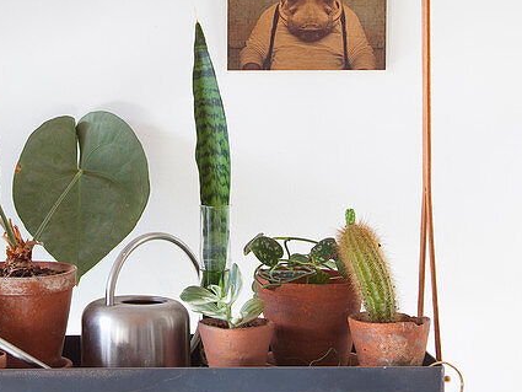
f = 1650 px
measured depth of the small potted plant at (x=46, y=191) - 81 in
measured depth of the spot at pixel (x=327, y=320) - 75 in
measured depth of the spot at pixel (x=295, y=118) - 85 in
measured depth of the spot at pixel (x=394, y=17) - 85 in
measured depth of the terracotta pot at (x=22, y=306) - 74 in
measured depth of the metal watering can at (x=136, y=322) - 74 in
